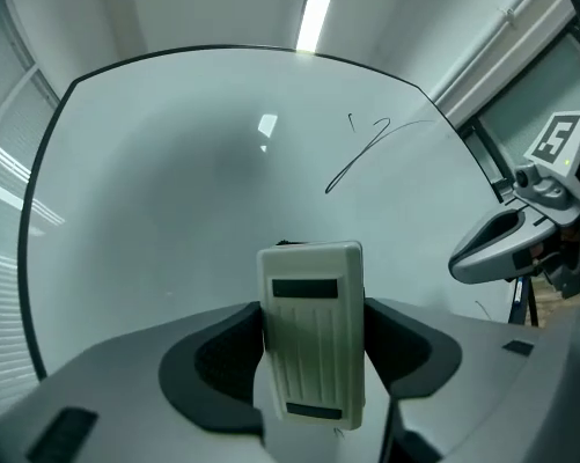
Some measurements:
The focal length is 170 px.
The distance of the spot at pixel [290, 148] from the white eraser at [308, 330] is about 21 cm.
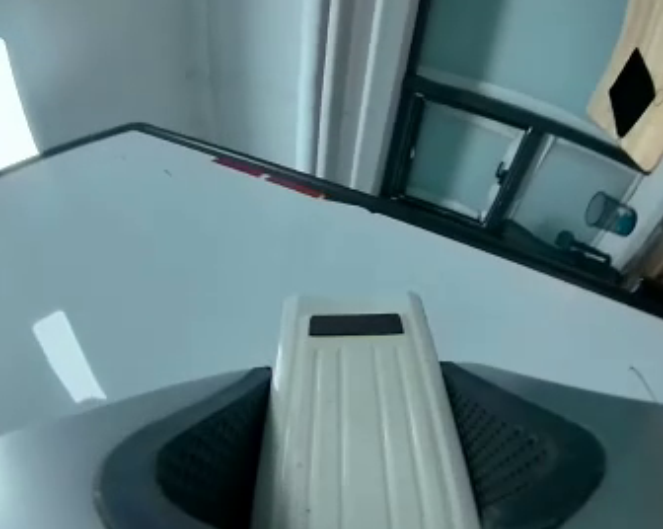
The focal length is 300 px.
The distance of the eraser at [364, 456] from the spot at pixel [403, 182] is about 225 cm.
